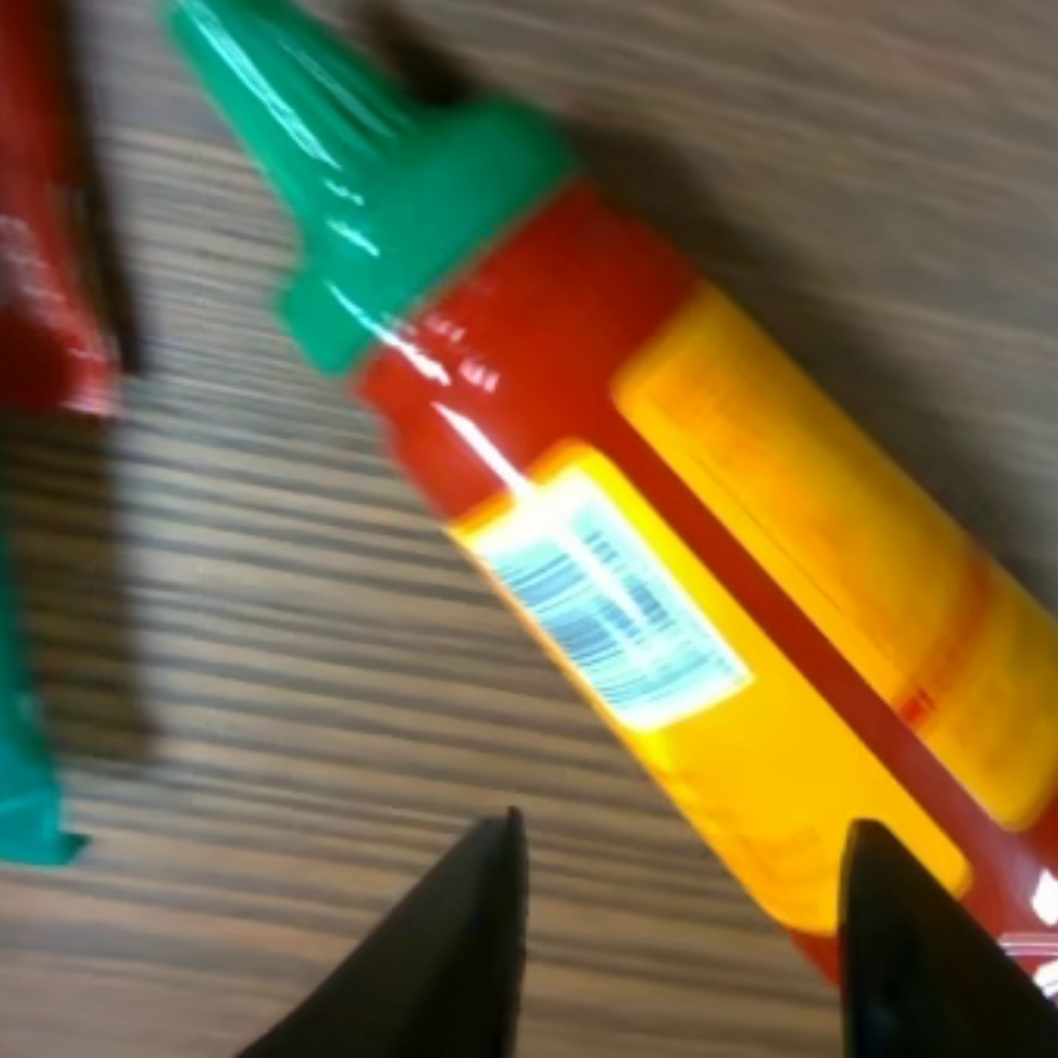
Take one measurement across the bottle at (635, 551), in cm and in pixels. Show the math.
Physical size: about 4.5 cm
Endpoints: (541, 643), (810, 384)
Size in pixels = sqrt((810 - 541)^2 + (643 - 384)^2) = 373 px
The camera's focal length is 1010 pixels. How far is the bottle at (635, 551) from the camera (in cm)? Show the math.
Depth = focal length * physical size / size in pixels = 1010 * 4.5 / 373 = 12.2 cm
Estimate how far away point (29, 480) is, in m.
0.165
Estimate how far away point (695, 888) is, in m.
0.211
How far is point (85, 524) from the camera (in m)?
0.169
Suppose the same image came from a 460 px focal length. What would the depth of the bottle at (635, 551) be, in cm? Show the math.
Depth = focal length * physical size / size in pixels = 460 * 4.5 / 373 = 5.5 cm
